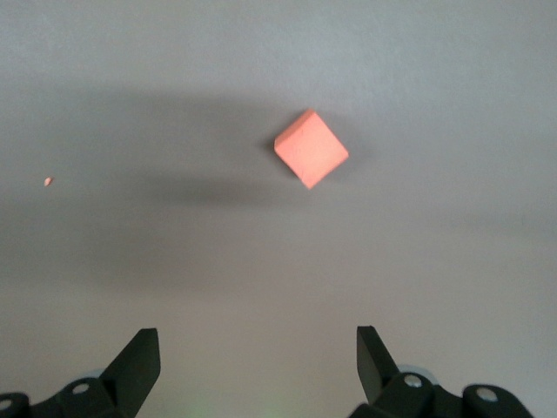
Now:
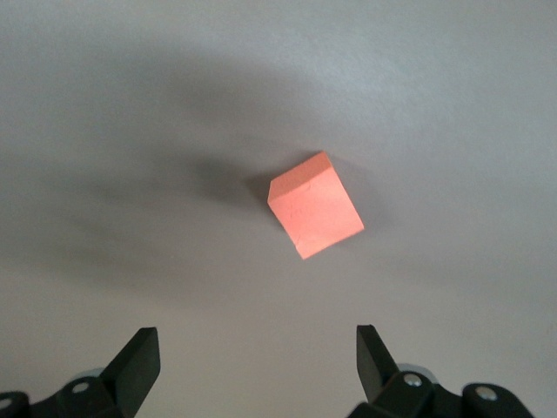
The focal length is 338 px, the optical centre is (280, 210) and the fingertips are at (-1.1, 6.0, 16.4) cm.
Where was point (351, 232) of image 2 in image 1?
[340, 160]
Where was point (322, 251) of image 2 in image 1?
[322, 179]
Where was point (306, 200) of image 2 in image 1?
[302, 142]
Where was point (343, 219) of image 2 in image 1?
[332, 152]
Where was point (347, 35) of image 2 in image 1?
[309, 18]
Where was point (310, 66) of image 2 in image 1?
[286, 46]
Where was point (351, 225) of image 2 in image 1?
[339, 155]
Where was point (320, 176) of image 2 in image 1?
[309, 123]
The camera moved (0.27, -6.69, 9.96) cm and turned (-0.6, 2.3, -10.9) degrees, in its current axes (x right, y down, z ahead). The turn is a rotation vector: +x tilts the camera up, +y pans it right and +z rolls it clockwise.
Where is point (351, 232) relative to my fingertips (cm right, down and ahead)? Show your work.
Match in image 1: (340, 160)
Lens distortion: small
With the camera's turn undone = (340, 160) rotated by (0.6, -2.3, 10.9) degrees = (335, 168)
Disparity in y = 168 - 232 = -64 px
Pixels from centre = 168 - 210 = -42 px
Depth = (focal length × move down - pixels from centre × move ahead) / disparity = (338 × (-6.69) - (-42) × 9.96) / (-64) = (-2261.22 - (-418.32)) / (-64) = -1842.9 / (-64) = 28.8 cm
Right of the camera = (x - centre x) × depth / focal length = (351 - 280) × 28.8 / 338 = 6.0 cm
Down from the camera = (y - centre y) × depth / focal length = (232 - 210) × 28.8 / 338 = 1.9 cm
Offset = (right, down, depth) - fingertips = (6.0, 1.9, 28.8) - (-1.1, 6.0, 16.4) = (7.1, -4.1, 12.4) cm
If I closed now, would that point be between the fingertips? no
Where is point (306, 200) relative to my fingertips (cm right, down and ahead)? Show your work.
Match in image 1: (302, 142)
Lens distortion: small
With the camera's turn undone = (302, 142) rotated by (0.6, -2.3, 10.9) degrees = (301, 143)
Disparity in y = 143 - 200 = -57 px
Pixels from centre = 143 - 210 = -67 px
Depth = (focal length × move down - pixels from centre × move ahead) / disparity = (338 × (-6.69) - (-67) × 9.96) / (-57) = (-2261.22 - (-667.32)) / (-57) = -1593.9 / (-57) = 28.0 cm
Right of the camera = (x - centre x) × depth / focal length = (306 - 280) × 28.0 / 338 = 2.2 cm
Down from the camera = (y - centre y) × depth / focal length = (200 - 210) × 28.0 / 338 = -0.8 cm
Offset = (right, down, depth) - fingertips = (2.2, -0.8, 28.0) - (-1.1, 6.0, 16.4) = (3.3, -6.8, 11.6) cm
If I closed now, would that point be between the fingertips? no
